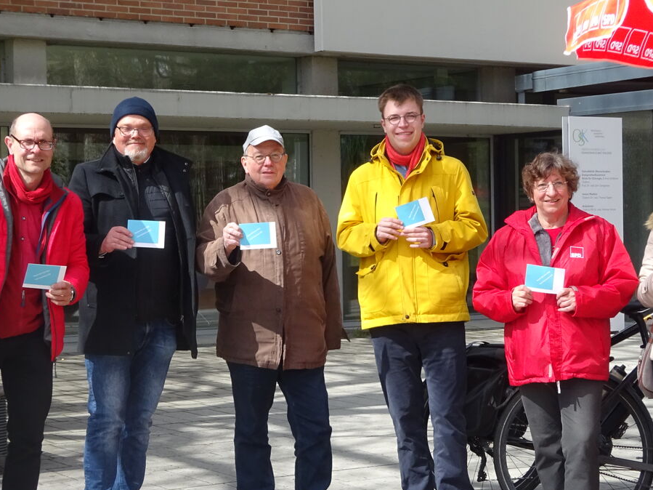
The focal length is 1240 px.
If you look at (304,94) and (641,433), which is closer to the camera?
(641,433)

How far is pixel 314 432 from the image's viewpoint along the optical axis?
6.34 metres

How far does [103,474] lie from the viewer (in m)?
5.94

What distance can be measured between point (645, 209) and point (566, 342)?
9.55 metres

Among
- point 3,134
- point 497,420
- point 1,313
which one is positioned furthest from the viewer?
point 3,134

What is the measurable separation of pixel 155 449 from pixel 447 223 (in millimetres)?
3233

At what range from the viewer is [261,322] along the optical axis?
621cm

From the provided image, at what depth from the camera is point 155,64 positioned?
14726 millimetres

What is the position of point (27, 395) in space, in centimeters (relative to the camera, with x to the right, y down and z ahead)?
(-133, 67, 551)

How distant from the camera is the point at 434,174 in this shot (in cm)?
624

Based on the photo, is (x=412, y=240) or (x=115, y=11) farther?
(x=115, y=11)

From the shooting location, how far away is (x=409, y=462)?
20.4 feet

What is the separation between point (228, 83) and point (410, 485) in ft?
31.8

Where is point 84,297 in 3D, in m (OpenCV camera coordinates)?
(-1.15, 0.25, 5.87)

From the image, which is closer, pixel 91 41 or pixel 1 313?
pixel 1 313

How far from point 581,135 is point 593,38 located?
805cm

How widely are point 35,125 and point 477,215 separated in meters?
2.20

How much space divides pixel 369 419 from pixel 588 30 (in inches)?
185

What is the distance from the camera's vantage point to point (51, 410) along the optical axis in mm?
10102

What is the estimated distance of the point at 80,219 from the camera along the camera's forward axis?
5.64 metres

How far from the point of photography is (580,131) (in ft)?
44.3

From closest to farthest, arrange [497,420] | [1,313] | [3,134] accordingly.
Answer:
1. [1,313]
2. [497,420]
3. [3,134]

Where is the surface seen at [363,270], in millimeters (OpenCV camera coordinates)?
(187, 126, 6259)
